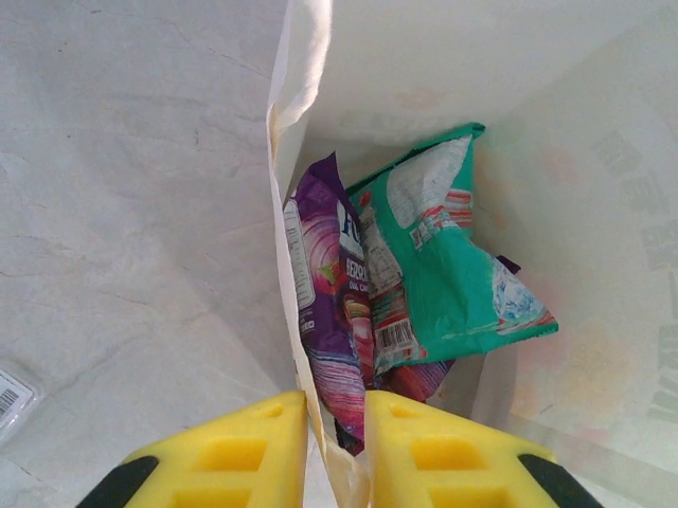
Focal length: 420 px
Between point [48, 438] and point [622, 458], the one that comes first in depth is point [622, 458].
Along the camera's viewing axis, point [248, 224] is 342 millimeters out.
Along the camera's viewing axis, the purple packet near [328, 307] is 215 millimeters out.
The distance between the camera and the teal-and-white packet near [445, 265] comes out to 234 millimeters.
